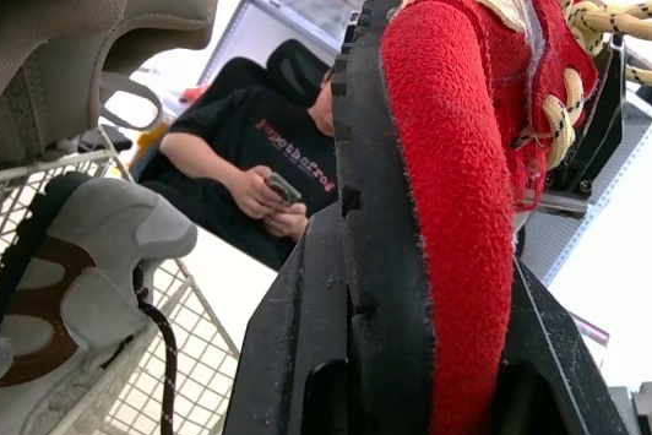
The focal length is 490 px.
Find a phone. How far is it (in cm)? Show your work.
Pixel: (275, 181)
Endpoints: (270, 177), (297, 201)
Size in pixels = √((297 - 270)² + (201 - 177)²) = 36 px
True size ≈ 7.6 cm
Depth = focal length · true size / size in pixels = 490 · 7.6 / 36 = 103.4 cm
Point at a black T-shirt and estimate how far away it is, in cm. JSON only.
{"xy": [253, 128], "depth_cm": 123.1}
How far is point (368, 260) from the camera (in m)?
0.061
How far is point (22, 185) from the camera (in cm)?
19.9
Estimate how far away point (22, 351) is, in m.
0.192
